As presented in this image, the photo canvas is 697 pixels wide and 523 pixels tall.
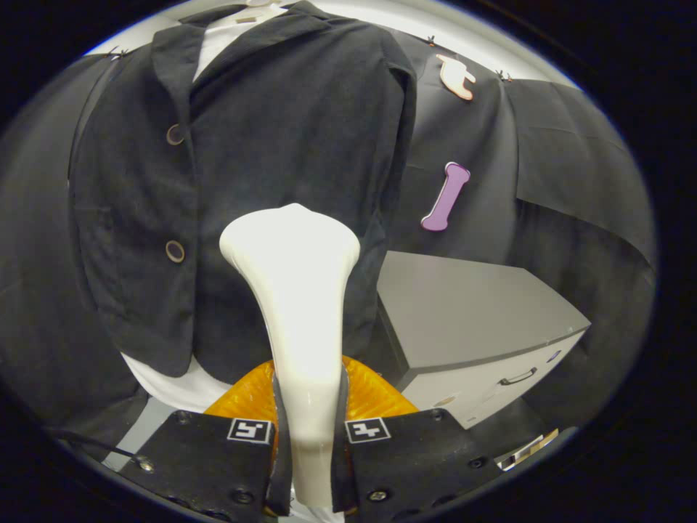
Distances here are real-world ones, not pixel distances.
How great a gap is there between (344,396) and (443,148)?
853mm

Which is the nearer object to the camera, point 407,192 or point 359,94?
point 359,94

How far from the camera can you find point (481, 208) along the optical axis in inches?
31.81

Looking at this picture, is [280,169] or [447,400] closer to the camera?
[280,169]

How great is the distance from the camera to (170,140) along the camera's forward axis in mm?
136

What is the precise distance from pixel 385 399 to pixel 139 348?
30.6cm

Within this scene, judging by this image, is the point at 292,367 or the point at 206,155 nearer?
the point at 292,367

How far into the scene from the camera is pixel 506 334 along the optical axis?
250 mm

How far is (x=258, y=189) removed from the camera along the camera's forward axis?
0.182m

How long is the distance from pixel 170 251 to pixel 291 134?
16.9 centimetres

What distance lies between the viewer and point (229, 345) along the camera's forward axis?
0.731 ft

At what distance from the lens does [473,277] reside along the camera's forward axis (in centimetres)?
42.2

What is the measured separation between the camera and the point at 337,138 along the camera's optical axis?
0.184 meters

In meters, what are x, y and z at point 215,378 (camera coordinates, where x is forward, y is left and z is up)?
(0.223, 0.160, -0.170)

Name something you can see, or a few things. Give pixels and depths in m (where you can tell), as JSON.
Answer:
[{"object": "black cloth wall", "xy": [562, 146]}, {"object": "white shirt", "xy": [185, 388], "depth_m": 0.225}, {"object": "garment steamer", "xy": [297, 291], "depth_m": 0.123}, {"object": "grey cabinet", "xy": [468, 312], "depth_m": 0.293}, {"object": "dark jacket", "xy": [249, 167], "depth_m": 0.173}]

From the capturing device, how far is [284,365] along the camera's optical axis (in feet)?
0.348

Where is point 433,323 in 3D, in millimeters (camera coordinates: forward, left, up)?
(262, -106, -85)

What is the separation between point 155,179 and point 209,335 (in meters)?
0.198
